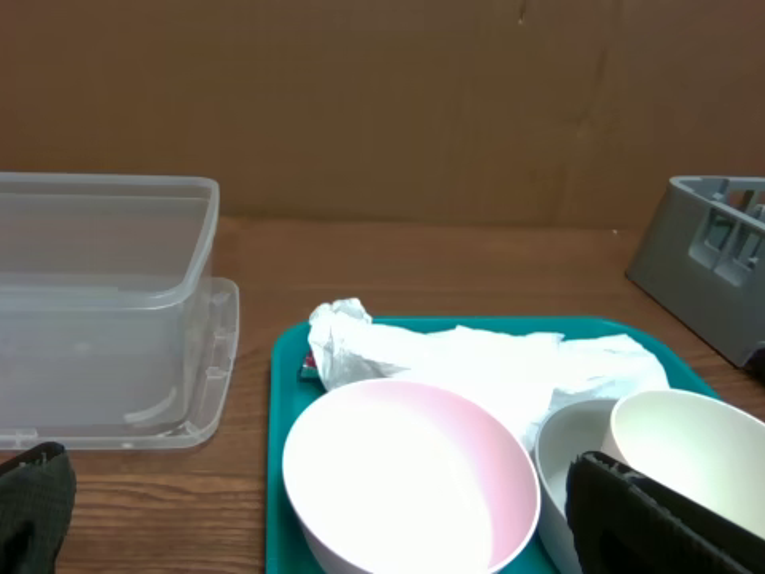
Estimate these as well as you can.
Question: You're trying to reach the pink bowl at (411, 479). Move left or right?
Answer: Right

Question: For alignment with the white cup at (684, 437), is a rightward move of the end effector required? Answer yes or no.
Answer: Yes

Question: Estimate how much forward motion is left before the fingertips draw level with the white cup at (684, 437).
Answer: 10.6 cm

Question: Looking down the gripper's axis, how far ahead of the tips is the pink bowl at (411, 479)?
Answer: 13.9 cm

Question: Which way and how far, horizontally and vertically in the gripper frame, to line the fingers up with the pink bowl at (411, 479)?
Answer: Right by 4.9 cm, down by 14.8 cm

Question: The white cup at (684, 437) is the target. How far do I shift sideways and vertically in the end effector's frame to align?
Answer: Right by 16.2 cm, down by 8.8 cm

